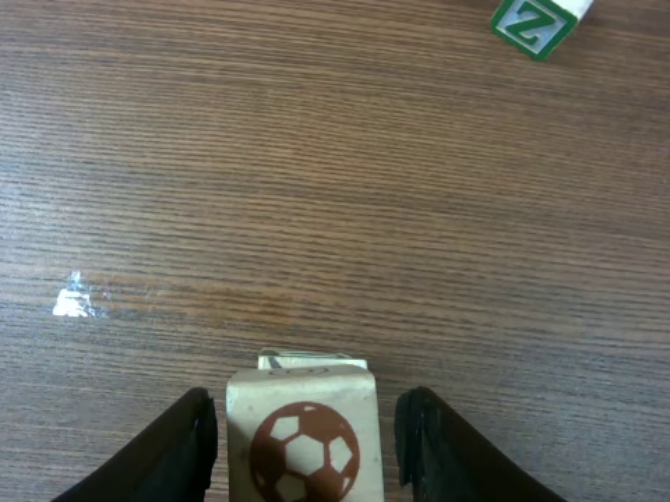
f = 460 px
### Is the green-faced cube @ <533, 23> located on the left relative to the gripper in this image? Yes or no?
no

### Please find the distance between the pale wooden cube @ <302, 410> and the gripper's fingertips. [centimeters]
about 0.4 cm

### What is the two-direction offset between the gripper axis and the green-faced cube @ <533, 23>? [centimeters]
9.4 cm to the right; 7.6 cm up

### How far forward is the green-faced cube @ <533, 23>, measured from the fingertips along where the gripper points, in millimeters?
about 145 mm

